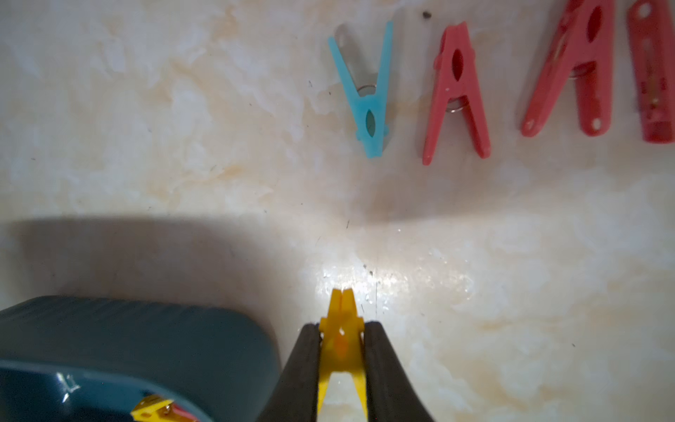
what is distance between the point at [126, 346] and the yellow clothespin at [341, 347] ~4.6 in
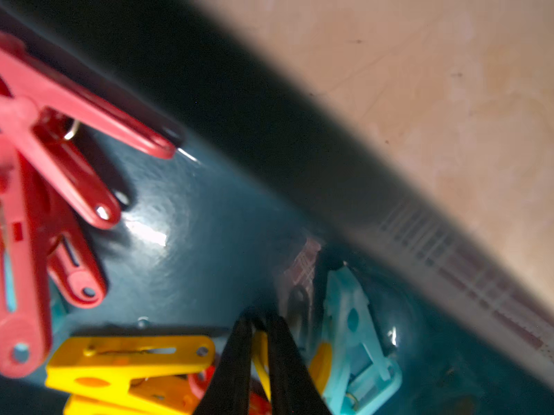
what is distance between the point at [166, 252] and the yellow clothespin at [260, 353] ~2.0 in
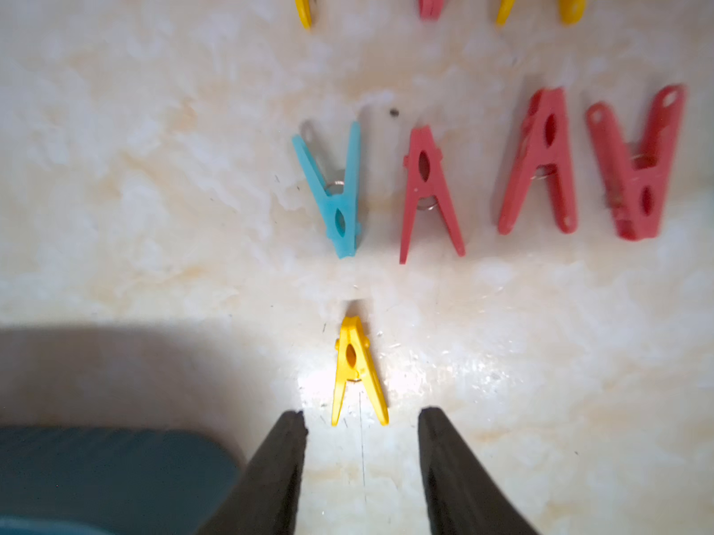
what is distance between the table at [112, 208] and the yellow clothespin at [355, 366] ~5.9 in
